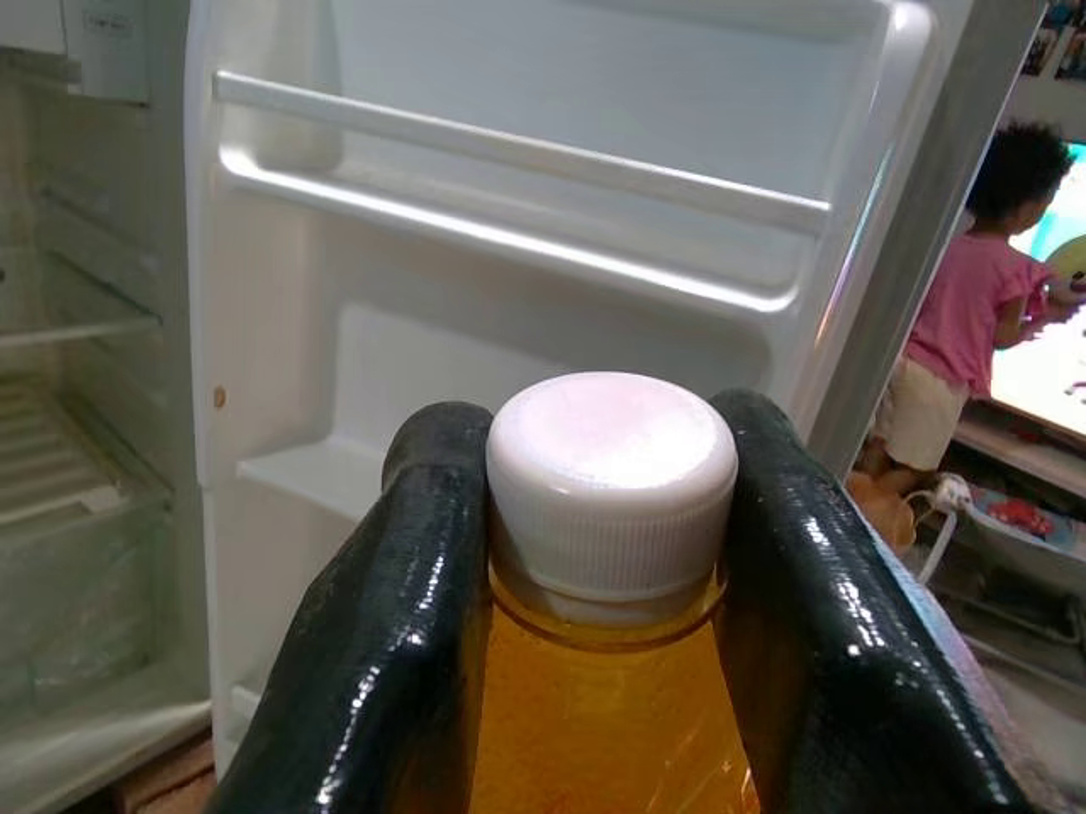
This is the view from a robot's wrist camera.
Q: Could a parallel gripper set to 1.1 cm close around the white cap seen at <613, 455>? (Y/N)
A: N
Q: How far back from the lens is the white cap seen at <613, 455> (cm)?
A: approx. 7.3 cm
